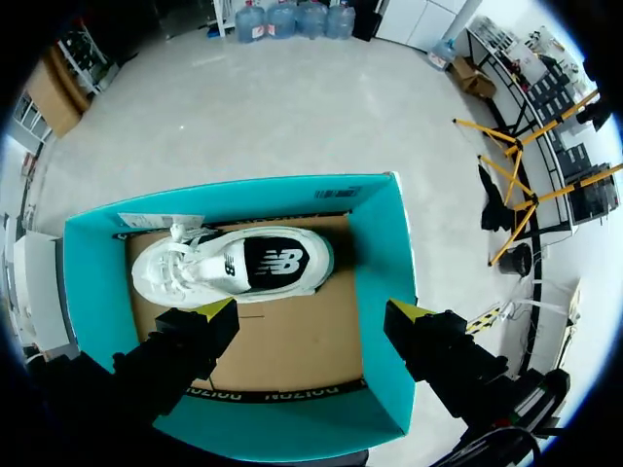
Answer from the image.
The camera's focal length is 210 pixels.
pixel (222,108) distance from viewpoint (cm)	115.8
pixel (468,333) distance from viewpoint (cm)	108.8
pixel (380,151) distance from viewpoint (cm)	121.5
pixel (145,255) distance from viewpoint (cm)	21.2
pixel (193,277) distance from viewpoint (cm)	18.3
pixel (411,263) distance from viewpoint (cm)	15.0
